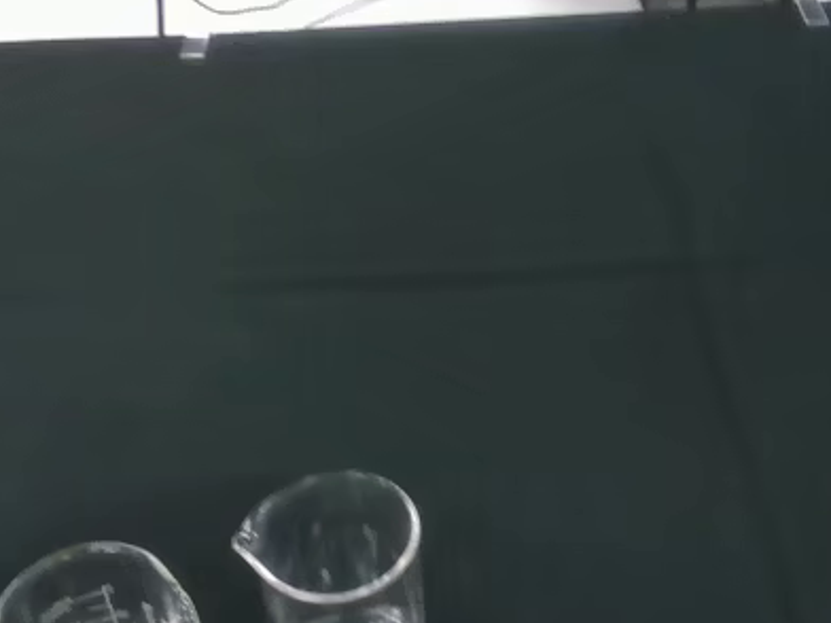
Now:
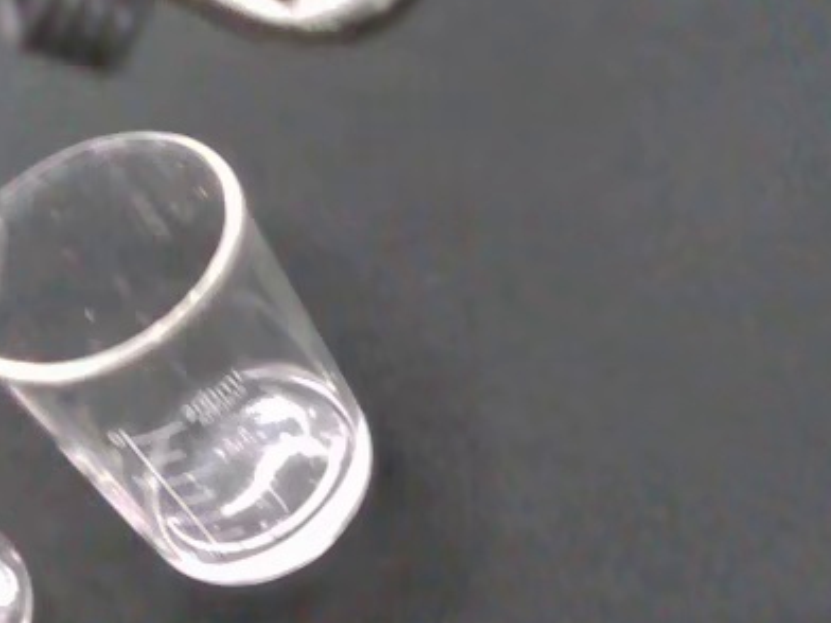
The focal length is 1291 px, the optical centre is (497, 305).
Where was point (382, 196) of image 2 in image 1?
[426, 508]
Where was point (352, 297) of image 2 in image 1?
hidden
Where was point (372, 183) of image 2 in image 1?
[419, 498]
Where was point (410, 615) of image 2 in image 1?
out of view
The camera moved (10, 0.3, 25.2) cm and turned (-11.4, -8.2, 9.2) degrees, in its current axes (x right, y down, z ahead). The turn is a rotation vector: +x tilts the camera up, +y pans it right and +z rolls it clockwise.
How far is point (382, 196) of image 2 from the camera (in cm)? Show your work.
In image 1: (426, 508)
Lens distortion: small
Without the rotation = (426, 508) rotated by (11.4, 8.2, -9.2) degrees = (623, 244)
Shift in x = 623 - 382 = 241 px
Pixels from centre = 623 - 497 = 126 px
Depth = (focal length × move right - pixels from centre × move ahead) / shift = (1291 × 10 - 126 × 25.2) / 241 = (12910 - 3175.2) / 241 = 9734.8 / 241 = 40.4 cm
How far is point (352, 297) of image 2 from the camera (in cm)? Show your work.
In image 1: hidden, so can't triangulate
Depth by eye ≈ 38.1 cm
